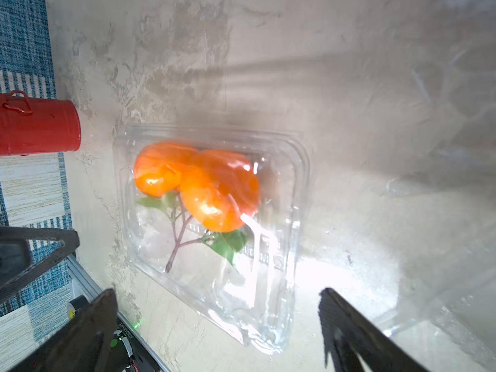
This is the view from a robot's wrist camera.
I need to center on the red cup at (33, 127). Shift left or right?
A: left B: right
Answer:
A: left
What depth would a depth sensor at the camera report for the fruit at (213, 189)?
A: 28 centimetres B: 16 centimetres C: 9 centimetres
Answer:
B: 16 centimetres
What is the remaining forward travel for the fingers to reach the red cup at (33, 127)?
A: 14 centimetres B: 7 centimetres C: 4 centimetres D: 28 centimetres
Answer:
D: 28 centimetres
